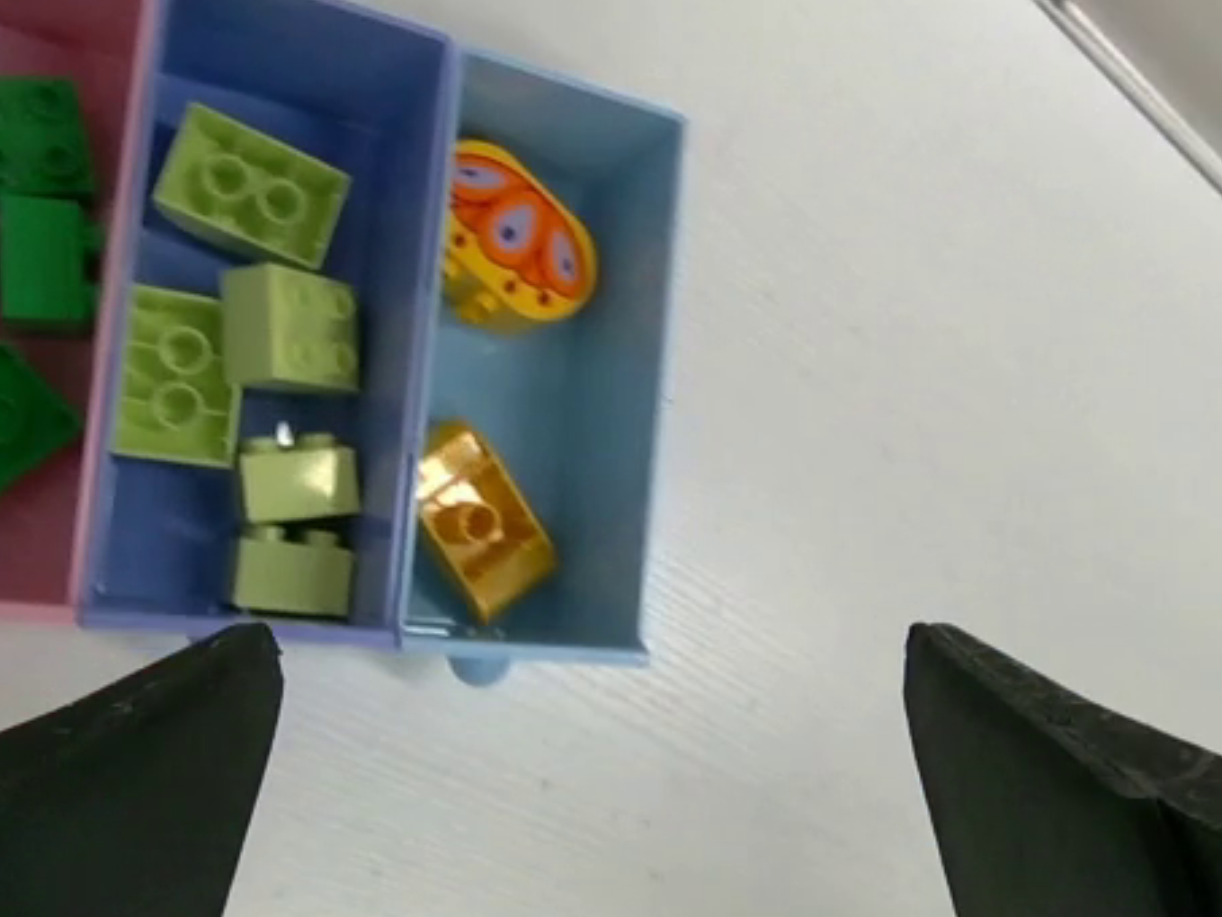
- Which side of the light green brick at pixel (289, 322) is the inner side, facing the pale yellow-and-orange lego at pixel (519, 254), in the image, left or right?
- Right
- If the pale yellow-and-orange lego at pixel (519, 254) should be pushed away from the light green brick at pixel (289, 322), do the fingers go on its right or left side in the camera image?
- Left
